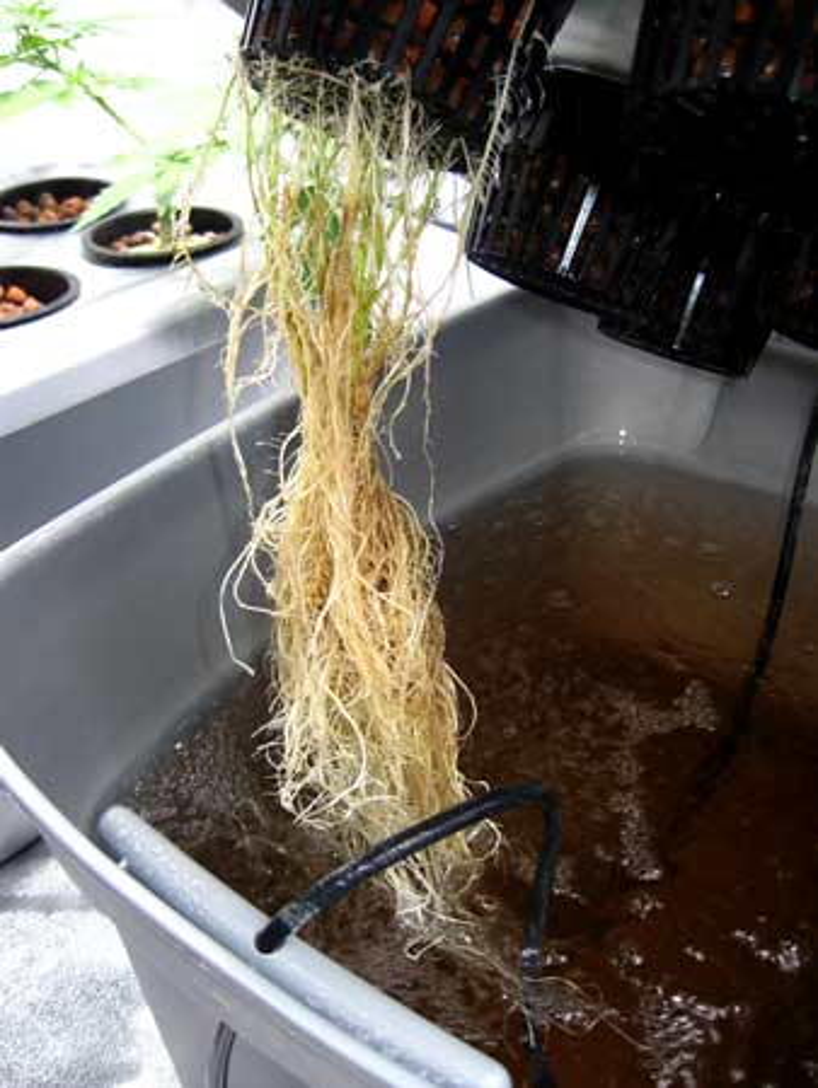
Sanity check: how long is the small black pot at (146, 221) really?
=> I'd put the small black pot at (146, 221) at 11 centimetres.
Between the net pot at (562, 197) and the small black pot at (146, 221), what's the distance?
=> About 52 centimetres apart.
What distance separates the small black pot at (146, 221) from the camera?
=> The depth is 118 centimetres.
